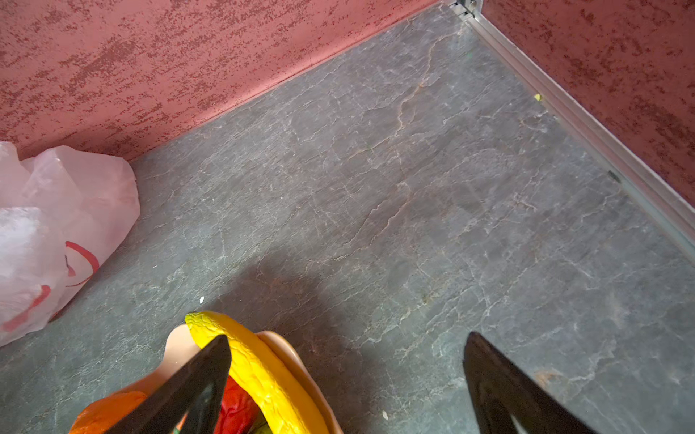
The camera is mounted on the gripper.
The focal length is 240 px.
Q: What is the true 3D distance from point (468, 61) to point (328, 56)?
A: Roughly 21.1 centimeters
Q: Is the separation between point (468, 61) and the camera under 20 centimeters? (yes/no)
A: No
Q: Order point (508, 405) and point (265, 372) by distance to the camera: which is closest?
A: Point (508, 405)
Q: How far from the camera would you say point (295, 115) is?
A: Roughly 36.8 centimeters
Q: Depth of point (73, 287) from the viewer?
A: Roughly 34.0 centimeters
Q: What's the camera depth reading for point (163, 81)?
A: Roughly 37.5 centimeters
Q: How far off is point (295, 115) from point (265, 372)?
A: Roughly 31.3 centimeters
